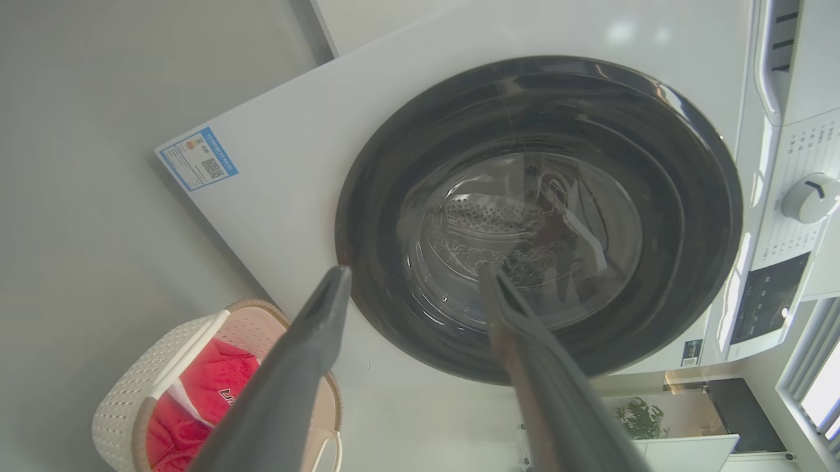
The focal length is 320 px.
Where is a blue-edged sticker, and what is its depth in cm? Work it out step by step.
Pixel: (197, 159)
Edges: (186, 138), (209, 183)
Size in pixels = √((209 - 186)² + (183 - 138)²) = 51 px
Actual size ≈ 6.6 cm
Depth = focal length · actual size / size in pixels = 320 · 6.6 / 51 = 41.4 cm
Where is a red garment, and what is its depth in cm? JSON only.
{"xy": [217, 374], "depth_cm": 43.9}
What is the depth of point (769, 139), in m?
0.31
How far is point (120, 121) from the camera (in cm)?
43.4
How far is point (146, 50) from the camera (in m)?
0.48
